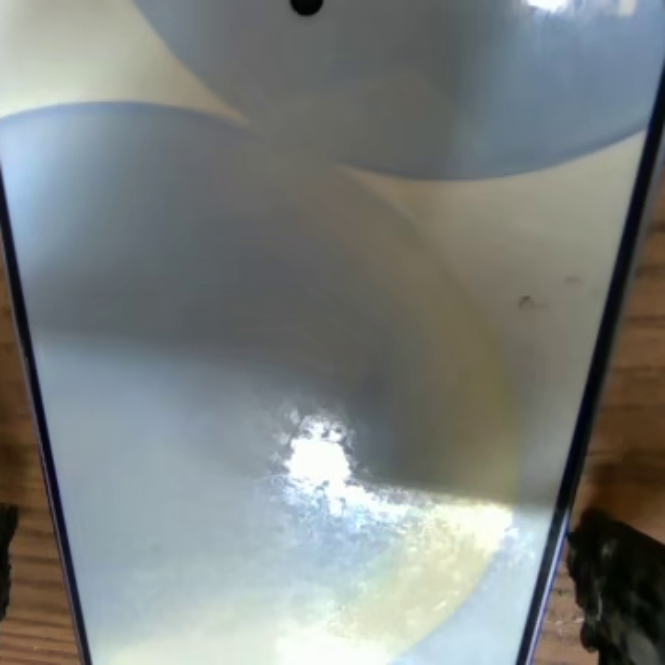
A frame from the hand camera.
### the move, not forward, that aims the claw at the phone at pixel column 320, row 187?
right: 0.4 cm, up: 5.6 cm

